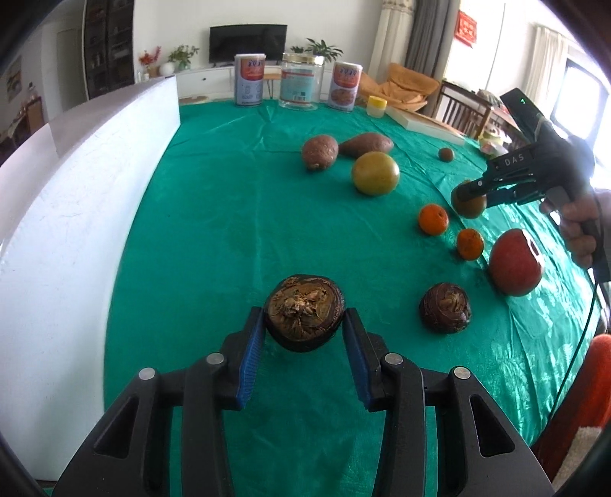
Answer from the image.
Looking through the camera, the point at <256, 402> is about 11 centimetres away.
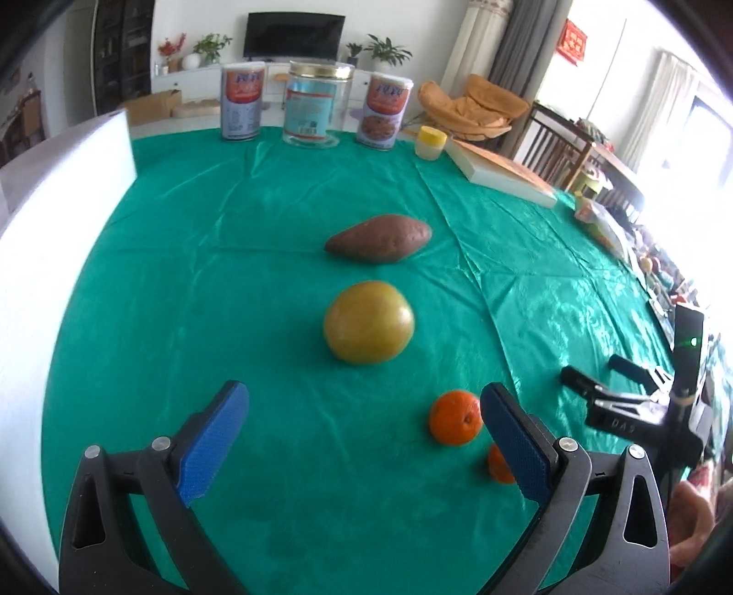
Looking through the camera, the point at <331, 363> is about 17 centimetres away.
